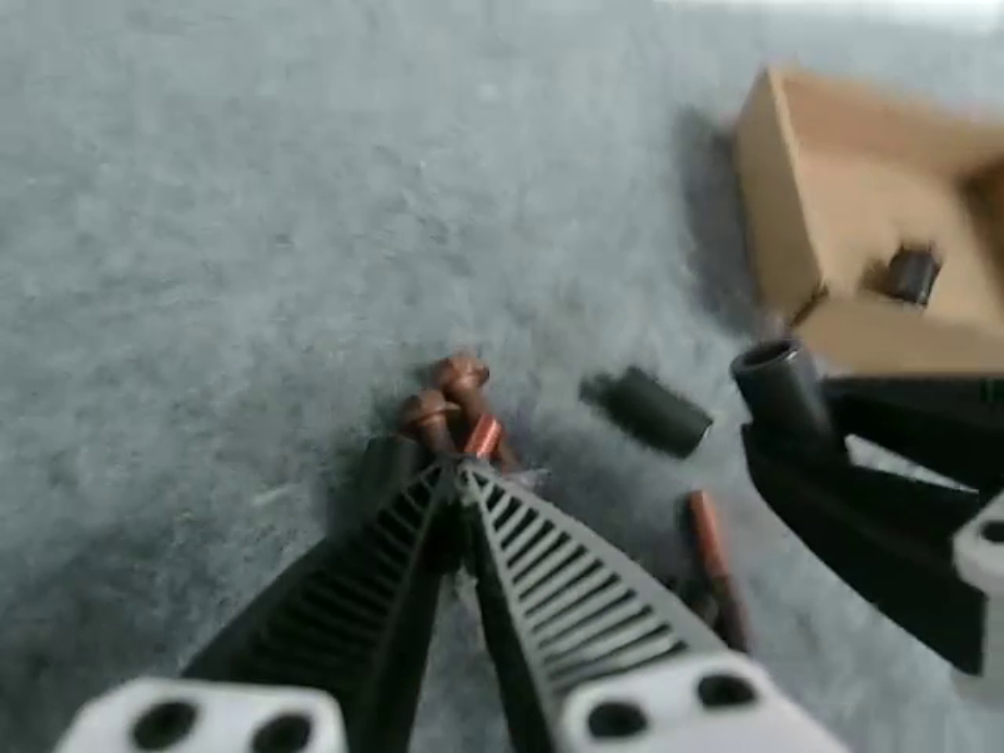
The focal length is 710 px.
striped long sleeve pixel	not in this picture
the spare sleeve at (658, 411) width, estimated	1.9 cm
